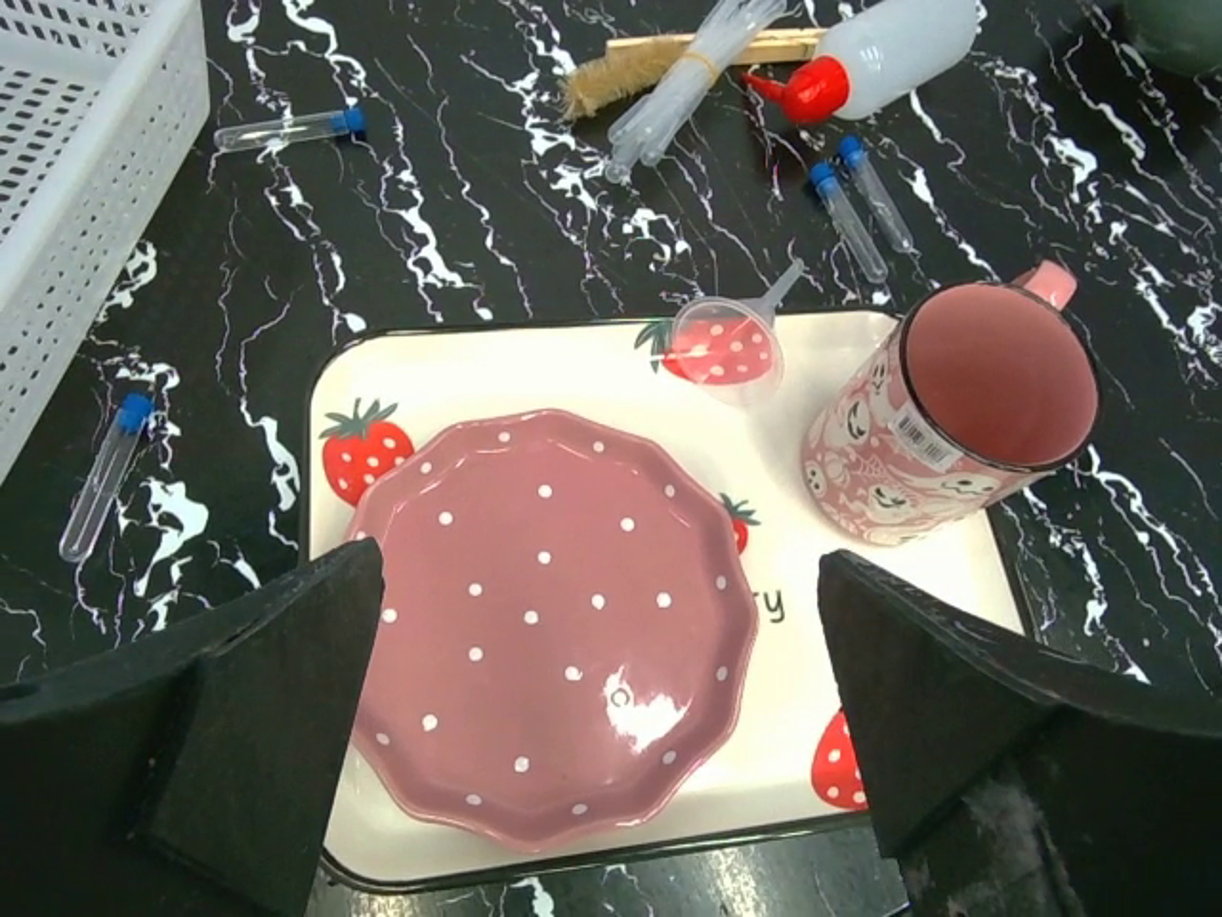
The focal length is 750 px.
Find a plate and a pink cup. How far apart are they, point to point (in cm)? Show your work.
Plate: at (566, 635), depth ≈ 34.6 cm
Pink cup: at (974, 402), depth ≈ 31.6 cm
Gap in the image plane ≈ 20.6 cm
Depth gap = 34.6 - 31.6 = 3.0 cm
Distance = √(gap in the image plane² + depth gap²) = √(20.6² + 3.0²) = 20.8 cm
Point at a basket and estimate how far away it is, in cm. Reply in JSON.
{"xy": [128, 119], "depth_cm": 33.4}
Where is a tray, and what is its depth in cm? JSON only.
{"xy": [447, 377], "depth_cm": 39.4}
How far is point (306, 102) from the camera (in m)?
0.460
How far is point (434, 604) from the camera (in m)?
0.344
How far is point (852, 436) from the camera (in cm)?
33.6
